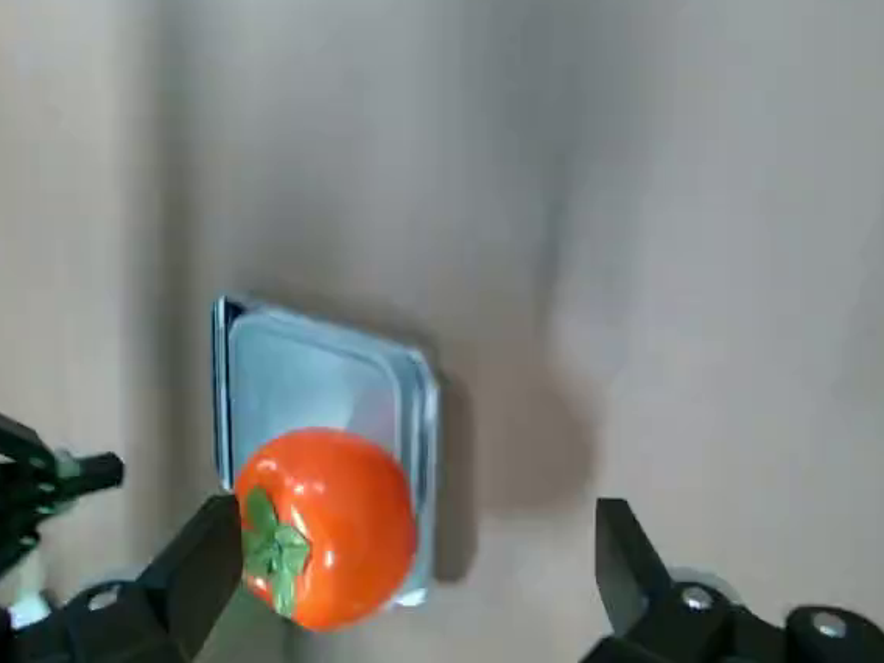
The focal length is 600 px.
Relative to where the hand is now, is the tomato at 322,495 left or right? The answer is left.
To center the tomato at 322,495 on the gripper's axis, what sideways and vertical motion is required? Go 1.8 inches to the left and 1.5 inches down.
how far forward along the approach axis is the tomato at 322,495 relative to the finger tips Estimated 3.4 inches.
